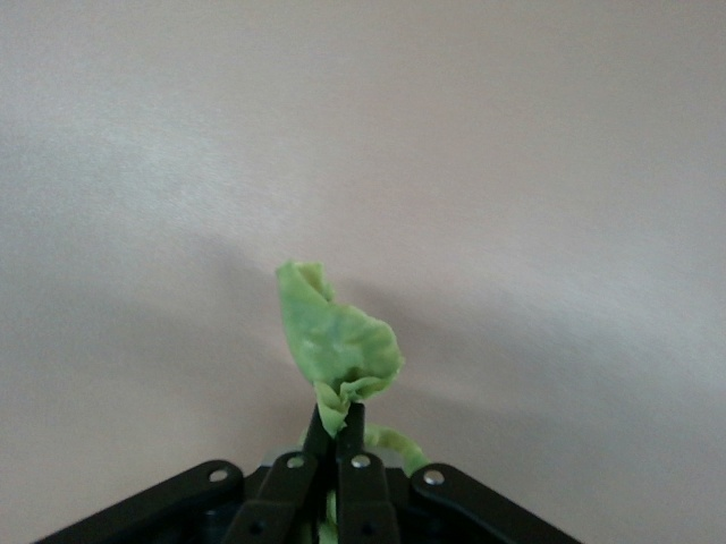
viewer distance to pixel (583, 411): 24.5 cm
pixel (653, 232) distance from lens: 24.1 cm
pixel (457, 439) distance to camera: 24.1 cm
